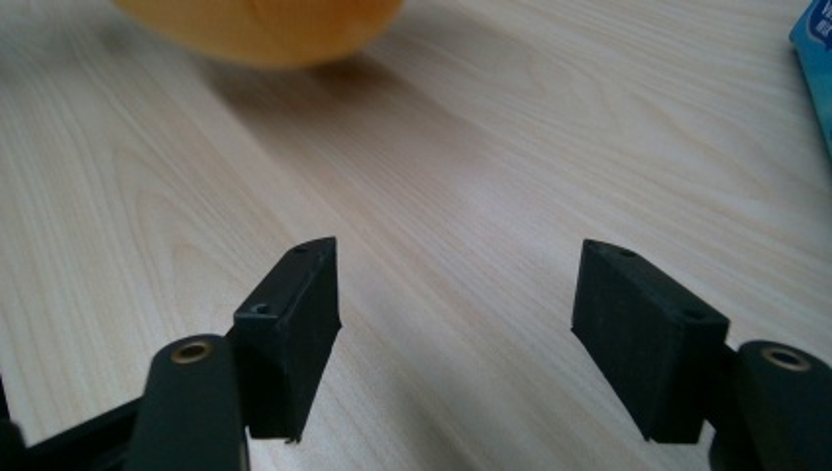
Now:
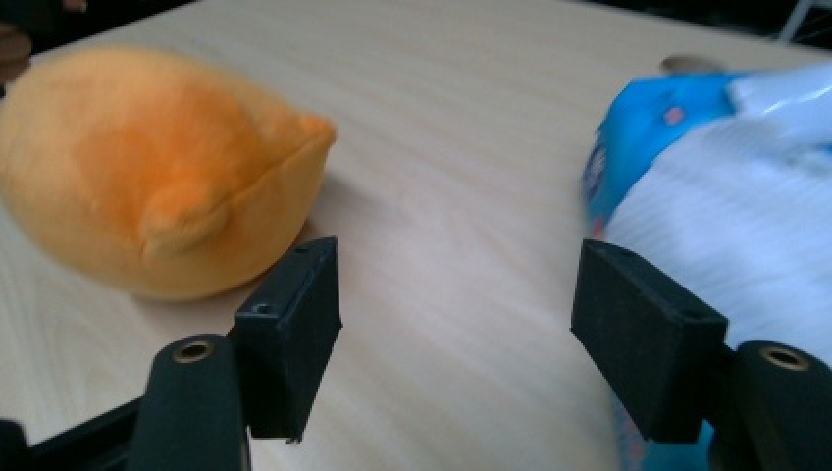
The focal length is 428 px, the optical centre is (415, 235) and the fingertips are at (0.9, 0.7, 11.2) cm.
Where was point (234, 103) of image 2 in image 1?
out of view
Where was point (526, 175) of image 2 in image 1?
[701, 36]
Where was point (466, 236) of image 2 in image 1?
[622, 106]
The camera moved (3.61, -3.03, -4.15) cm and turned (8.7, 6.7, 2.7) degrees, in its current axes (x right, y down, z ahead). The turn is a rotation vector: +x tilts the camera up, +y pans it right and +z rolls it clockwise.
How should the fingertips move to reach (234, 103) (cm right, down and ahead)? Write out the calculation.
In image 1: out of view, so can't triangulate
Depth ≈ 17.8 cm
Right of the camera = (x - centre x) · depth / focal length = (234 - 415) · 17.8 / 428 = -7.5 cm
Down from the camera = (y - centre y) · depth / focal length = (103 - 235) · 17.8 / 428 = -5.5 cm
Offset = (right, down, depth) - fingertips = (-7.5, -5.5, 17.8) - (0.9, 0.7, 11.2) = (-8.4, -6.2, 6.6) cm
Between the fingers? no
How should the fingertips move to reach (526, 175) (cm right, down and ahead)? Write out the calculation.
In image 1: (701, 36)
Lens distortion: small
Without the rotation = (701, 36) rotated by (-8.7, -6.7, -2.7) degrees = (614, 110)
Shift in x = 614 - 526 = 88 px
Pixels from centre = 614 - 415 = 199 px
Depth = (focal length · move right - pixels from centre · move ahead) / shift = (428 · 3.61 - 199 · (-4.15)) / 88 = (1545.08 - (-825.85)) / 88 = 2370.93 / 88 = 26.9 cm
Right of the camera = (x - centre x) · depth / focal length = (526 - 415) · 26.9 / 428 = 7.0 cm
Down from the camera = (y - centre y) · depth / focal length = (175 - 235) · 26.9 / 428 = -3.8 cm
Offset = (right, down, depth) - fingertips = (7.0, -3.8, 26.9) - (0.9, 0.7, 11.2) = (6.1, -4.5, 15.7) cm
Between the fingers? no
